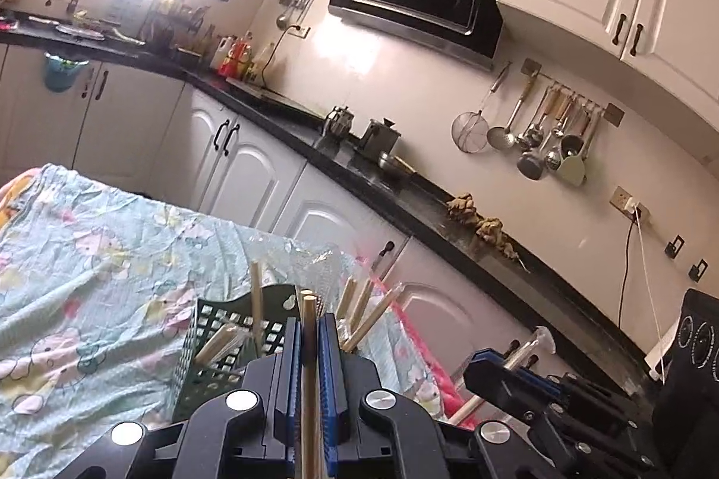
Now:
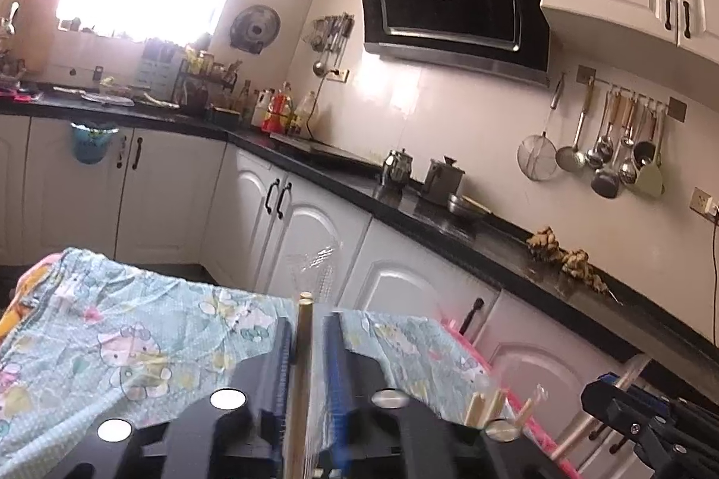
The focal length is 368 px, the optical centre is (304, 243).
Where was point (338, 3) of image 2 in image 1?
out of view
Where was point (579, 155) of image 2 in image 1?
[509, 136]
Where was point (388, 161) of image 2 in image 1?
[331, 115]
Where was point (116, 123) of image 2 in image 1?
[86, 56]
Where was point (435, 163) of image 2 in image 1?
[373, 123]
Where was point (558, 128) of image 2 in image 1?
[494, 109]
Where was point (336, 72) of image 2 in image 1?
[298, 27]
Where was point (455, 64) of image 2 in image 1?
[409, 37]
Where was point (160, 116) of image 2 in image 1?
[126, 52]
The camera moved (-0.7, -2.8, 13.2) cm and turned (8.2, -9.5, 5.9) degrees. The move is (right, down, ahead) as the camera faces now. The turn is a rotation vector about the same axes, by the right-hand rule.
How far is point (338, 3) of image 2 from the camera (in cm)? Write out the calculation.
In image 1: out of view, so can't triangulate
Estimated depth ≈ 179.5 cm
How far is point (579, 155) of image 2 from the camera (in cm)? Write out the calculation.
In image 1: (509, 136)
Lens distortion: too large to triangulate
Estimated depth ≈ 94.5 cm
